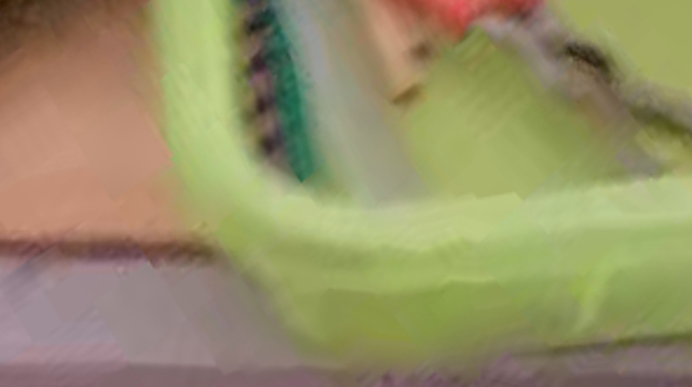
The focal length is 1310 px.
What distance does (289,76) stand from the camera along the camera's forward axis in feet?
1.139

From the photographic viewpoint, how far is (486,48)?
34.8cm

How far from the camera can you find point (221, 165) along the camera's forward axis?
0.830 feet

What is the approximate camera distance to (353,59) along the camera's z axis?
0.350 meters

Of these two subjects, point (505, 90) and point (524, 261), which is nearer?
point (524, 261)

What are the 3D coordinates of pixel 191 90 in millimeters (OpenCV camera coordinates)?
(-31, -21, 264)

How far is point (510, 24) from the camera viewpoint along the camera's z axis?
1.162 feet

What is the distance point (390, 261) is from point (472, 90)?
0.366 feet

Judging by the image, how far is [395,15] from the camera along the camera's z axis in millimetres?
358

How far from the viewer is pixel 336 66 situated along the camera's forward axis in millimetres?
346

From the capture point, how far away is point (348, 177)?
33.3cm

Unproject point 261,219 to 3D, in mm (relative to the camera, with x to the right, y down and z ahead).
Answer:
(-16, 5, 246)

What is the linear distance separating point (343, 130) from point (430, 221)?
0.099 meters

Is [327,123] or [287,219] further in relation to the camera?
[327,123]

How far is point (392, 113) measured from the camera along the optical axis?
13.53 inches

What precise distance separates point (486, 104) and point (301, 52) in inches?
2.00

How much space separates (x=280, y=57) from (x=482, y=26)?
55 mm

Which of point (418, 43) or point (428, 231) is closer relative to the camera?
point (428, 231)

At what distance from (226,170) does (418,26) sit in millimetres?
118

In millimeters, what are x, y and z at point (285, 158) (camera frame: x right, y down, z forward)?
(-16, -9, 340)
